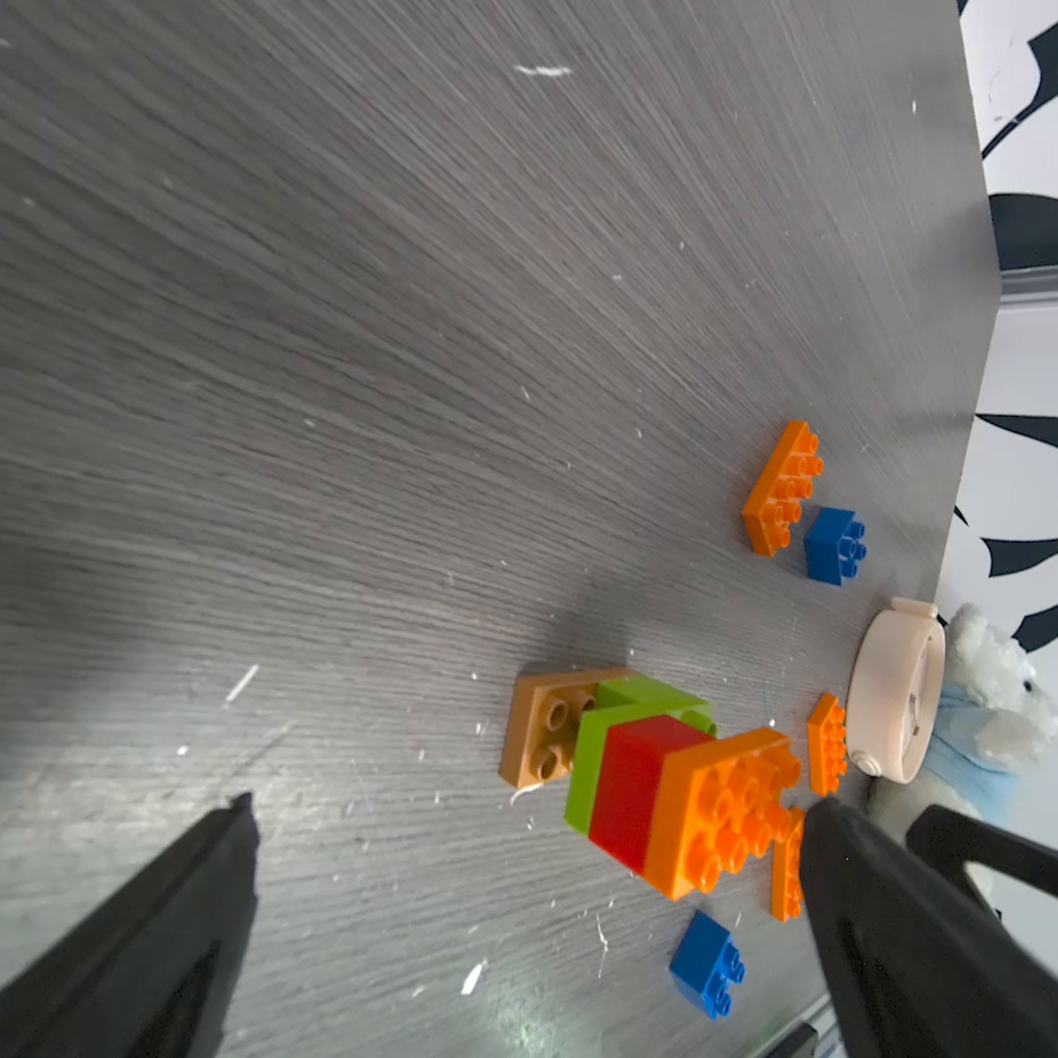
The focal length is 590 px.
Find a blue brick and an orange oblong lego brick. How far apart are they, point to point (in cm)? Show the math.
Blue brick: at (707, 967), depth ≈ 29.9 cm
Orange oblong lego brick: at (771, 512), depth ≈ 29.2 cm
Offset across the image ≈ 21.8 cm
Depth offset = 29.9 - 29.2 = 0.7 cm
Total distance = sqrt(offset across the image^2 + depth offset^2) = sqrt(21.8^2 + 0.7^2) = 21.8 cm
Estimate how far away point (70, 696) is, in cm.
11.2
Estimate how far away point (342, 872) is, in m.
0.16
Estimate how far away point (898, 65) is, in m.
0.37
